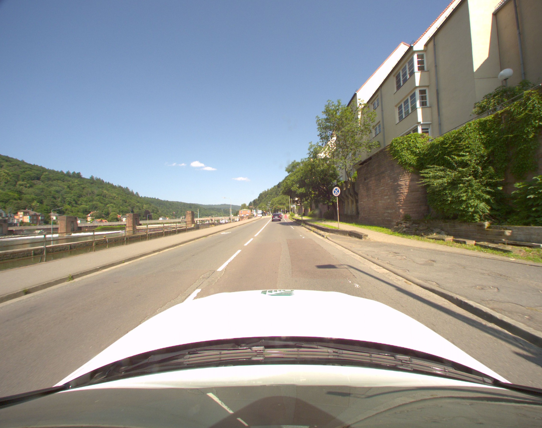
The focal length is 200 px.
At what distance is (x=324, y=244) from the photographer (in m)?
9.74

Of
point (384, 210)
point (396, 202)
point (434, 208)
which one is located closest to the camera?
point (434, 208)

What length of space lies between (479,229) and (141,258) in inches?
534

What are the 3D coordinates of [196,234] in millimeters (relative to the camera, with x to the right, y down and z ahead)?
(-6899, 1872, 17901)

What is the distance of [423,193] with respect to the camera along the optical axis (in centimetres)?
1172

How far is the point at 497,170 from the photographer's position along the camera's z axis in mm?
7657

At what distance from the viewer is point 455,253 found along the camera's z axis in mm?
6296

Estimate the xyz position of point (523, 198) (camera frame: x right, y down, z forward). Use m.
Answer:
(8.27, -0.48, 6.74)

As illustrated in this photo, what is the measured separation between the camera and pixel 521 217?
7.03 m

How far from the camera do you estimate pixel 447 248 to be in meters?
6.93

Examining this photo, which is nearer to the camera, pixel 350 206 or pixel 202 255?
pixel 202 255

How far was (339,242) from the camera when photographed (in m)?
9.91

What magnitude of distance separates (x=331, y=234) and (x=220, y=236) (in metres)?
8.95

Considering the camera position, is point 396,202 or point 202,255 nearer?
point 202,255

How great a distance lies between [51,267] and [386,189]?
56.4 feet

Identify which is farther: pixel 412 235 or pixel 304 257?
pixel 412 235

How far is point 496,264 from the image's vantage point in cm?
493

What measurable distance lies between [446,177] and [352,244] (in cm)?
493

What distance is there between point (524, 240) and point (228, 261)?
938 centimetres

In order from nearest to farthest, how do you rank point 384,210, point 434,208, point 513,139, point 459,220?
point 513,139, point 459,220, point 434,208, point 384,210

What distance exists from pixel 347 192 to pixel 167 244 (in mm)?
18554

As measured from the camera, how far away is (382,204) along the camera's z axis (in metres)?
14.5

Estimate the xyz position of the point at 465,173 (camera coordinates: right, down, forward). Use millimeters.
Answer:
(7704, -1566, 8172)
